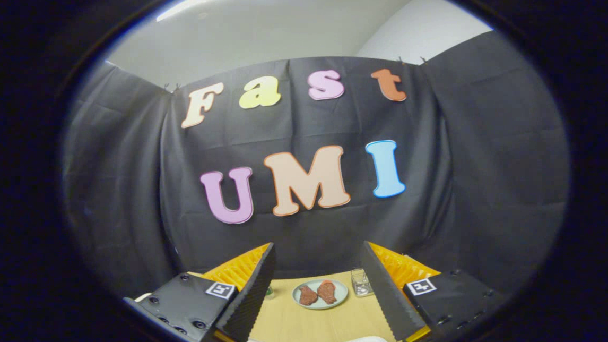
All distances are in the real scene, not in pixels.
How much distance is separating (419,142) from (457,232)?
2.250ft

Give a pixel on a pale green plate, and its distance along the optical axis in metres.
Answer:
(321, 293), 0.475 metres

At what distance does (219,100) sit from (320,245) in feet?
3.515

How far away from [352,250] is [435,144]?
0.806 meters

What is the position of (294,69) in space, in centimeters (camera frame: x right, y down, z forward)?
(-7.2, -70.0, 87.8)

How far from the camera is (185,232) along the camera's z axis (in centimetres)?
76.8

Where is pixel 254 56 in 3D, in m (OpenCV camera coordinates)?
(-0.528, -1.306, 1.319)

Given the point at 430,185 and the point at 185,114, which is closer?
the point at 430,185

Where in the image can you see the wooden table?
[306,326]

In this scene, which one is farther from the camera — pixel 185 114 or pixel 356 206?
pixel 185 114

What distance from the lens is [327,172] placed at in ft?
2.625

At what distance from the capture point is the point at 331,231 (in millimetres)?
765

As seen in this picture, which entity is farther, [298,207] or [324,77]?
[324,77]

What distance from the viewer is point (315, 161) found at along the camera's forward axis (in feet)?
2.649

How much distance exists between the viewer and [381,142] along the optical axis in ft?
2.664

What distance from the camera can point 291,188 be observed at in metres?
0.798

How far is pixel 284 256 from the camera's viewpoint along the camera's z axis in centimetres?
75.4

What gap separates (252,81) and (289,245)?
105.4 cm

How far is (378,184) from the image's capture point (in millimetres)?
791

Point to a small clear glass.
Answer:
[361,282]
